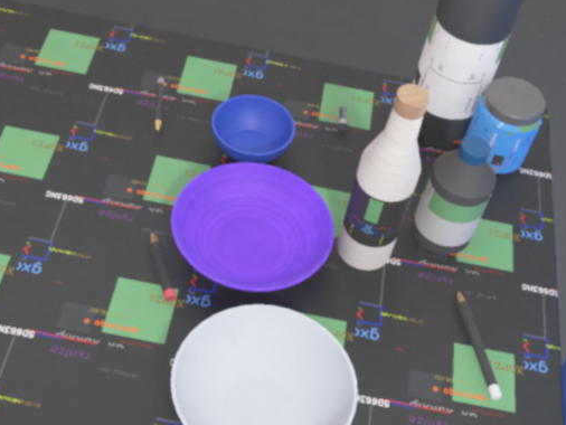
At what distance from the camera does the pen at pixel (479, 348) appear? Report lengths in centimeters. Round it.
99 cm
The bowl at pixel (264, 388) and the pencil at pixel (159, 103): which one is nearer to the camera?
The bowl
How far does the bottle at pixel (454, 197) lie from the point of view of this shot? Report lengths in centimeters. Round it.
101 cm
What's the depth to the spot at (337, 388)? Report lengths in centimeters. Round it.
91 cm
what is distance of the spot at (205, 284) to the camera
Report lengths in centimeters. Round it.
101 cm
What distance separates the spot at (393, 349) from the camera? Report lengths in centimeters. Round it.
99 cm
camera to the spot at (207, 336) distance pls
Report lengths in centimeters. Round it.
92 cm
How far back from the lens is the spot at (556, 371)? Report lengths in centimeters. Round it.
100 cm
